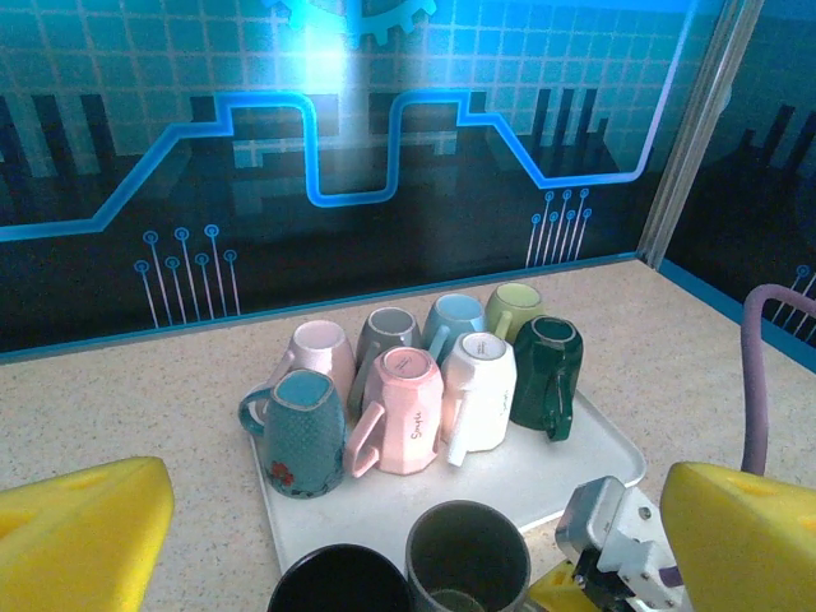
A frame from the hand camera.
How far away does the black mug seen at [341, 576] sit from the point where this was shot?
It's about 0.337 m away.
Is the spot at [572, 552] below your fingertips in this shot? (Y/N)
Y.
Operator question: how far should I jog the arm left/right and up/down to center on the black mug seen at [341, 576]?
Translate 0.050 m to the left and 0.246 m down.
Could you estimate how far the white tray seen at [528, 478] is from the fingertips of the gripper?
Distance is 0.449 m.
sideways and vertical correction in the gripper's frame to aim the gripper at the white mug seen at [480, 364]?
The sideways and vertical offset from the gripper's axis to the white mug seen at [480, 364] is 0.062 m to the right and 0.194 m down.
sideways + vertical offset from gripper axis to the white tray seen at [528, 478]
In the gripper's frame, pointing the fingers straight at the white tray seen at [528, 478] calls for a shift of 0.115 m to the right and 0.311 m down.
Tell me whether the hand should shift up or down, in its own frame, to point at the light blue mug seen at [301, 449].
To aim directly at the light blue mug seen at [301, 449], the end effector must shift, in its own frame, down.
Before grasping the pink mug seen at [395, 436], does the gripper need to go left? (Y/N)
Y
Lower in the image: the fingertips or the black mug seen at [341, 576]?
The black mug seen at [341, 576] is lower in the image.
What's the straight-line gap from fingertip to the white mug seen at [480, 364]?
Around 0.391 m, I'd say.
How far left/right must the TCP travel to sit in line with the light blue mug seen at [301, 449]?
Looks like 0.099 m to the left.
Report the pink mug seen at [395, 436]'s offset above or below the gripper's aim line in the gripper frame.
The up/down move of the end effector in its own frame that lines it up with the pink mug seen at [395, 436] is 0.250 m down.
